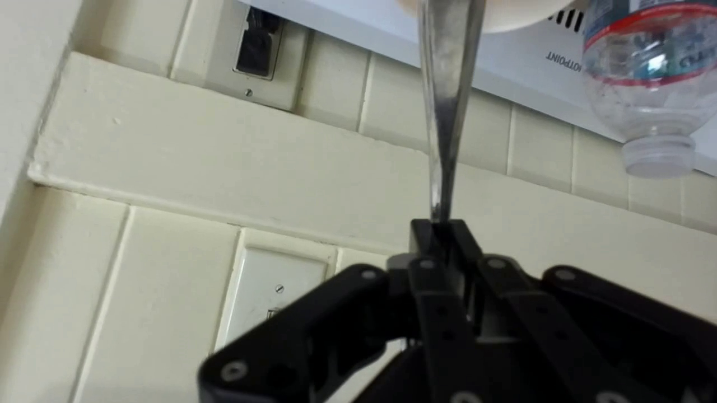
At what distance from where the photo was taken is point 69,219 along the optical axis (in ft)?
0.998

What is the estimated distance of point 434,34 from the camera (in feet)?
0.465

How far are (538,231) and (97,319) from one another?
39.7 cm

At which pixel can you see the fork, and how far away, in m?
(447, 112), 0.151 m

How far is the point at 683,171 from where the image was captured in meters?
0.193

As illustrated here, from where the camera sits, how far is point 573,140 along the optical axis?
0.468 metres

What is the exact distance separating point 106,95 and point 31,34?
66 mm

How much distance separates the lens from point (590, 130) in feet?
1.567

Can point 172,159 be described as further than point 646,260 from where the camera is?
No

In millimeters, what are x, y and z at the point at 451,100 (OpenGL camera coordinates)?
(33, 37, -149)

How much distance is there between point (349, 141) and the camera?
370mm

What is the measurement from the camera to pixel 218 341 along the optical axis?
1.053ft

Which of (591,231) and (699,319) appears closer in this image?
(699,319)

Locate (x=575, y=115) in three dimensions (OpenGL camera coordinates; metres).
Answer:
(0.229, 0.094, -0.440)

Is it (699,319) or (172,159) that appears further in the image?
(172,159)

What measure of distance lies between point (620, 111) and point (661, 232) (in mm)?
363

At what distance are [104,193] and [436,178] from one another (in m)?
0.262

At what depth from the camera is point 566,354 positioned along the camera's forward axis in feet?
0.268
